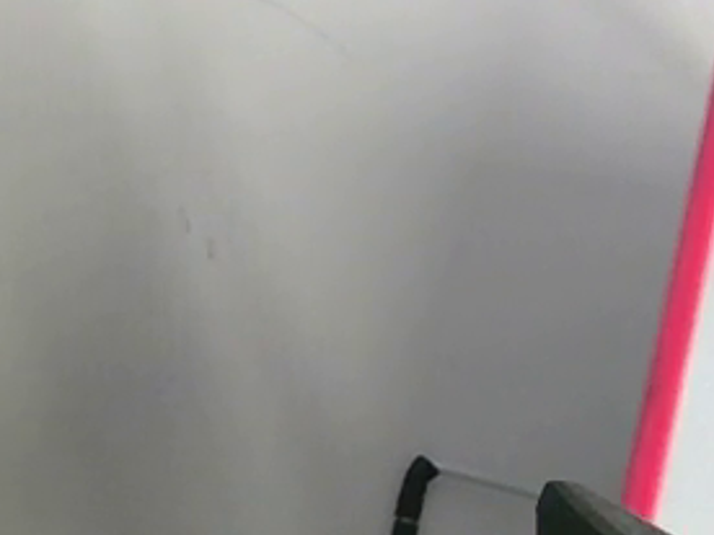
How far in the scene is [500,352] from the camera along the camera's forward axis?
1.587 feet

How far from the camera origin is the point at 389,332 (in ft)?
1.550

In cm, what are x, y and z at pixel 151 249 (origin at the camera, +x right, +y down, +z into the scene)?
(-8.5, -0.7, 45.4)

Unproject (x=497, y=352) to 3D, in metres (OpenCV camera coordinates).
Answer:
(0.058, 0.037, 0.484)

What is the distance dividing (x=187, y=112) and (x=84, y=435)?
0.145 m

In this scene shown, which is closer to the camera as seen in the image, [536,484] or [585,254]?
[536,484]

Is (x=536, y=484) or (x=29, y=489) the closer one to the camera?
(x=29, y=489)

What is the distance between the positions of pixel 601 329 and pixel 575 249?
3.7cm

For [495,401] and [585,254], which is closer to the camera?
[495,401]

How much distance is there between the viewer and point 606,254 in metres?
0.512

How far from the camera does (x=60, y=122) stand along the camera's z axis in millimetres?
459

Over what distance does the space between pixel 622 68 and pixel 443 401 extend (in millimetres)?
185

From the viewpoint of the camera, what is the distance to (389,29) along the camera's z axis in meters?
0.515

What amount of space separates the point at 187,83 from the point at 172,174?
0.042m

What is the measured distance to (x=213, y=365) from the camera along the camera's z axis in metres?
0.447

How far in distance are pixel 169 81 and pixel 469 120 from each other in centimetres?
13.4

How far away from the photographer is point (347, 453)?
1.483 feet

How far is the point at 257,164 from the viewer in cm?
47.8

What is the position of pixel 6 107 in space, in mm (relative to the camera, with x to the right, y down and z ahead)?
(-145, -66, 453)

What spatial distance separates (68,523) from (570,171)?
0.883ft

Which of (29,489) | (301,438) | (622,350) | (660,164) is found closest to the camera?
(29,489)

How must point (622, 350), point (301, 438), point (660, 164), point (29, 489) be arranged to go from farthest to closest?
point (660, 164) → point (622, 350) → point (301, 438) → point (29, 489)

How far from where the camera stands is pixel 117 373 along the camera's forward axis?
1.426ft
